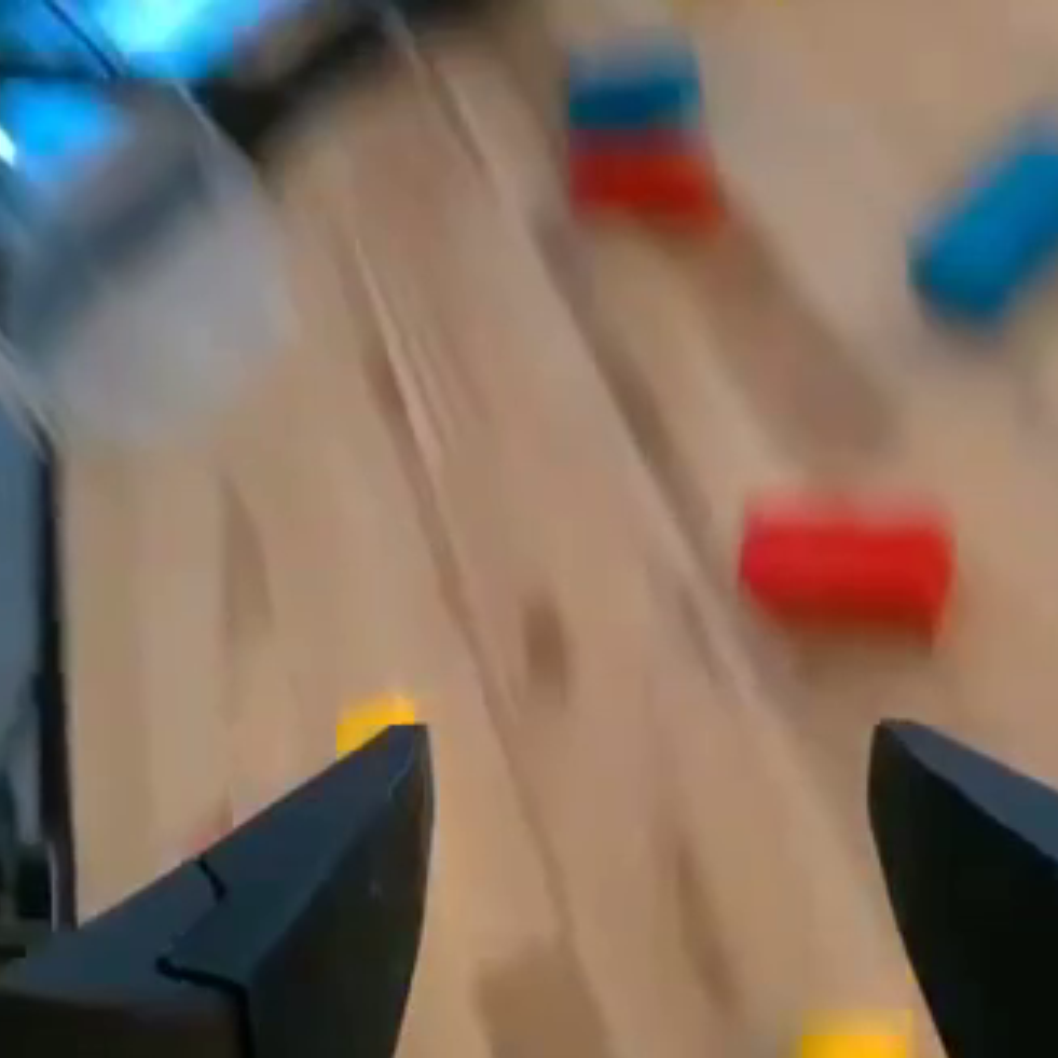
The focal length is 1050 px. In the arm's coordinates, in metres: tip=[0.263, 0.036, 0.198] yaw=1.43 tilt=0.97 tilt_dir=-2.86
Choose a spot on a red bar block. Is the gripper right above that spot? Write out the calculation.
Red bar block: pixel (842, 564)
Going straight down, the gripper lands at: (1027, 992)
Gap right in the image: about -0.025 m
Gap up in the image: about 0.121 m
Image right, in the arm's axes = (cos(yaw), sin(yaw)) = (cos(1.43), sin(1.43)) = (0.140, 0.990)
Image up, in the arm's axes = (-sin(yaw), cos(yaw)) = (-0.990, 0.140)
Move = gap right * image right + gap up * image up = -0.025 * (0.140, 0.990) + 0.121 * (-0.990, 0.140) = (-0.123, -0.008) m
New position = tip + move = (0.263, 0.036) + (-0.123, -0.008) = (0.140, 0.028) m
Distance to move = sqrt((-0.123)^2 + (-0.008)^2) = 0.123 m
Lined up (within 0.02 m)? 0.123 >= 0.02, so no
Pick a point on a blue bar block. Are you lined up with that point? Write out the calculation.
Blue bar block: pixel (1007, 231)
Going straight down, the gripper lands at: (1027, 992)
Gap right in the image: about 0.042 m
Gap up in the image: about 0.224 m
Image right, in the arm's axes = (cos(yaw), sin(yaw)) = (cos(1.43), sin(1.43)) = (0.140, 0.990)
Image up, in the arm's axes = (-sin(yaw), cos(yaw)) = (-0.990, 0.140)
Move = gap right * image right + gap up * image up = 0.042 * (0.140, 0.990) + 0.224 * (-0.990, 0.140) = (-0.216, 0.073) m
New position = tip + move = (0.263, 0.036) + (-0.216, 0.073) = (0.047, 0.109) m
Distance to move = sqrt((-0.216)^2 + 0.073^2) = 0.228 m
Lined up (within 0.02 m)? 0.228 >= 0.02, so no
